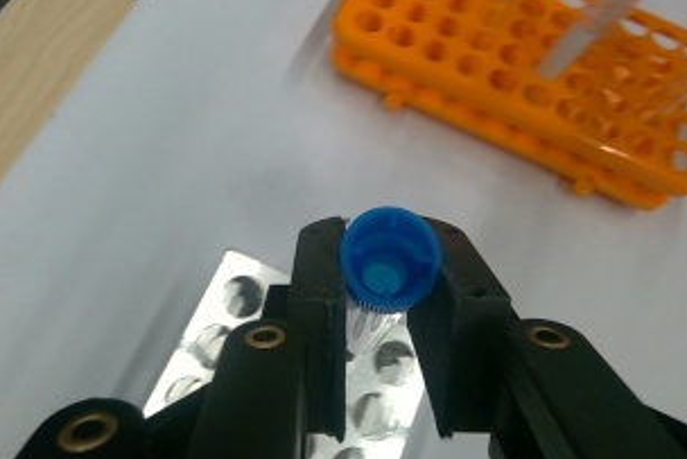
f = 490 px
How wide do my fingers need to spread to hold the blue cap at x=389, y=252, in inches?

Approx. 0.7 inches

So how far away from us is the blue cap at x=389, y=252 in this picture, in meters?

Approx. 0.096 meters

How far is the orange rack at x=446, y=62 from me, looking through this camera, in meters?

Approx. 0.296 meters

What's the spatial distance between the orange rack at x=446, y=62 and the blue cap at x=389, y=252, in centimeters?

Approx. 23.2 centimeters

